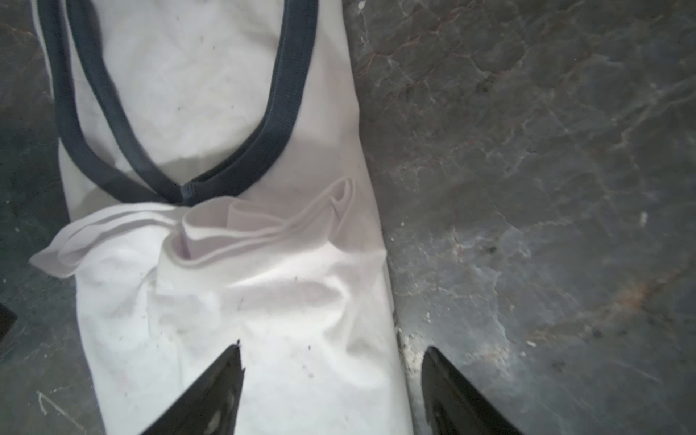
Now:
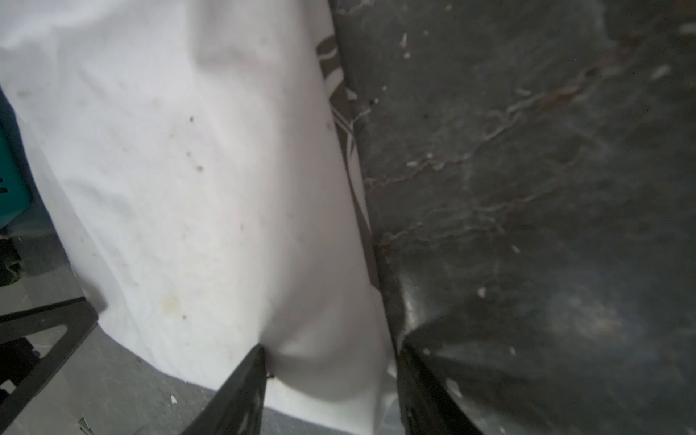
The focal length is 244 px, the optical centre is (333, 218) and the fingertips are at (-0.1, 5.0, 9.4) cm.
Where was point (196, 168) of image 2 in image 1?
[308, 375]
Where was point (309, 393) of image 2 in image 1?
out of view
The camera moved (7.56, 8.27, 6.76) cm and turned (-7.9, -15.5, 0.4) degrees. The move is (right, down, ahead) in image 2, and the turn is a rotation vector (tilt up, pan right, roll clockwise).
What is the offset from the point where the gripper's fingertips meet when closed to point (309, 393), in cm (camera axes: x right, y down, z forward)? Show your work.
In image 1: out of view, so can't triangulate
Depth by eye ≈ 9.0 cm
Right of the camera ≈ -0.9 cm
Down from the camera ≈ 6.1 cm
Offset = (right, down, depth) - fingertips = (-0.9, 6.1, 9.0) - (-0.1, 5.0, 9.4) = (-0.8, 1.1, -0.4) cm
Between the fingers? yes
